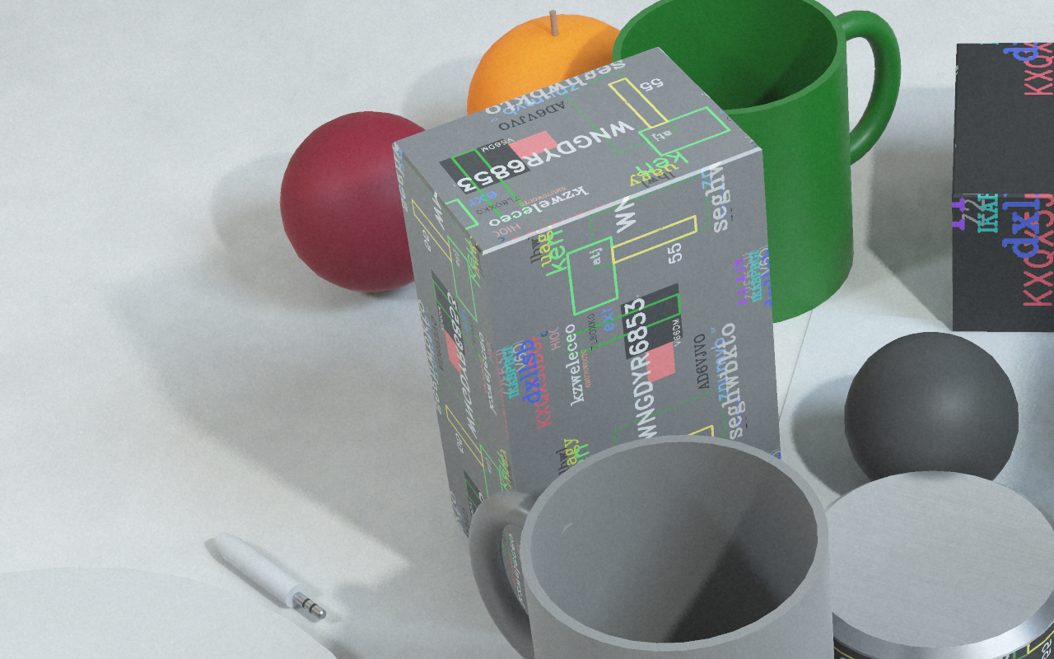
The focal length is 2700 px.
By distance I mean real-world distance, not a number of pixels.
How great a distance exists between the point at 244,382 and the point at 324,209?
0.070 m

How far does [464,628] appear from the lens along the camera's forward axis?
87.6 cm

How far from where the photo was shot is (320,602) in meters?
0.892

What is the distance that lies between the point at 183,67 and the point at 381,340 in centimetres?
21.5

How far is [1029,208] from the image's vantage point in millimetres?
923

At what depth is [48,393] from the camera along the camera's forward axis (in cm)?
99.1

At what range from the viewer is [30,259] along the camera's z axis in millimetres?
1056

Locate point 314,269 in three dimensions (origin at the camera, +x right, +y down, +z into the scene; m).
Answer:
(-0.079, -0.022, 0.997)

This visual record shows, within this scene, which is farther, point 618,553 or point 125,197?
point 125,197

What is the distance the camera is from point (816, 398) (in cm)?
94.3

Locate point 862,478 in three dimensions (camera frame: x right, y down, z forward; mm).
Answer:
(113, 50, 910)

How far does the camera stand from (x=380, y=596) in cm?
89.1

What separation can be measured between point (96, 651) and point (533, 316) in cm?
19.5

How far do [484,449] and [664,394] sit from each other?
60 mm

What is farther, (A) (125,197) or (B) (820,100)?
(A) (125,197)

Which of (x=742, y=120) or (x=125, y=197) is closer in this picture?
(x=742, y=120)

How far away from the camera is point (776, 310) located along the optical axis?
38.38 inches
